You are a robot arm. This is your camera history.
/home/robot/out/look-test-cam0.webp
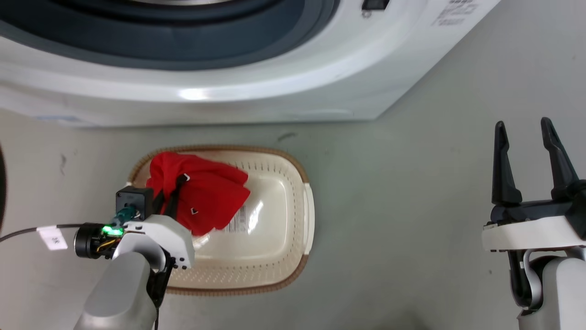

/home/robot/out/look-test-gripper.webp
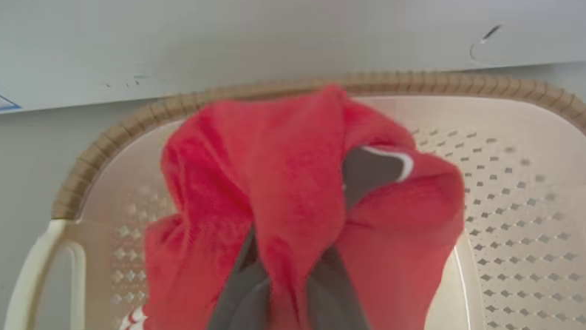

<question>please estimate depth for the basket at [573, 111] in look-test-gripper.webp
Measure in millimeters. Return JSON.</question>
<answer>{"value_mm": 195}</answer>
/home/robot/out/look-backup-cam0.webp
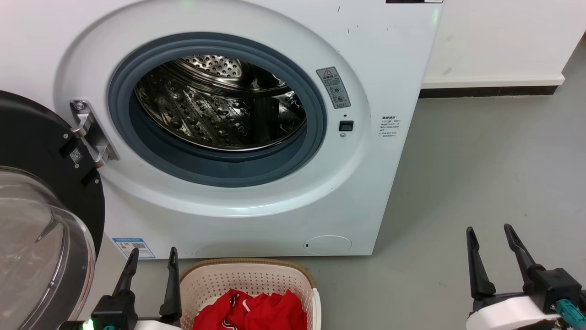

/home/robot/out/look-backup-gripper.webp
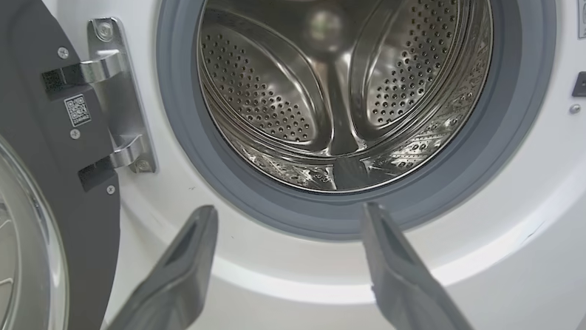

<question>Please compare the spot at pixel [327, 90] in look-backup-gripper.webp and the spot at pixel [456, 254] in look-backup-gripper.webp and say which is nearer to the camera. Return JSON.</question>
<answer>{"value": "spot at pixel [456, 254] in look-backup-gripper.webp"}</answer>
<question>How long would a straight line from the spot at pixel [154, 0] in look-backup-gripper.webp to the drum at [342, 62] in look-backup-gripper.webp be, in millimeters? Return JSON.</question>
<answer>{"value_mm": 451}</answer>
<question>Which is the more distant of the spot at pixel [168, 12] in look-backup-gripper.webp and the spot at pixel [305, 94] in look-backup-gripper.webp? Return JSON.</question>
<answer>{"value": "spot at pixel [305, 94] in look-backup-gripper.webp"}</answer>
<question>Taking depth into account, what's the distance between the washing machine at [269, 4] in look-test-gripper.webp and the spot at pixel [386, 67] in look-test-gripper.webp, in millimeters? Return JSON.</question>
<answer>{"value_mm": 130}</answer>
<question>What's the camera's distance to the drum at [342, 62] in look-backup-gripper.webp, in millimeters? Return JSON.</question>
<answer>{"value_mm": 700}</answer>
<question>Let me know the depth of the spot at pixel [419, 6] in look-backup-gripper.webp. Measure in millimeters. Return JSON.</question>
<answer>{"value_mm": 662}</answer>
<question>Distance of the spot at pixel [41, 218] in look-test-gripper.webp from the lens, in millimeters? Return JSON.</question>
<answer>{"value_mm": 318}</answer>
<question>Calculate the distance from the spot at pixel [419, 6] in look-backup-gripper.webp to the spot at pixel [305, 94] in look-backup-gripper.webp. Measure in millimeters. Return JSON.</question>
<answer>{"value_mm": 254}</answer>
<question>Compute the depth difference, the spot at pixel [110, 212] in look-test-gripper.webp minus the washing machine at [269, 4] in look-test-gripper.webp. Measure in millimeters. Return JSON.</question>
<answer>{"value_mm": -31}</answer>
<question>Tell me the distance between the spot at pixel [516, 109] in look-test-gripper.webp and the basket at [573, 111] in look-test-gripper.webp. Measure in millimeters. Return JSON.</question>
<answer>{"value_mm": 28}</answer>
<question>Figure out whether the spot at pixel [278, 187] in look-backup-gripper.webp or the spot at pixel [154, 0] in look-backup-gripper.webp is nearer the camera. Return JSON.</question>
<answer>{"value": "spot at pixel [154, 0] in look-backup-gripper.webp"}</answer>
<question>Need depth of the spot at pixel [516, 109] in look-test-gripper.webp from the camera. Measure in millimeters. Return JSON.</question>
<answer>{"value_mm": 207}</answer>
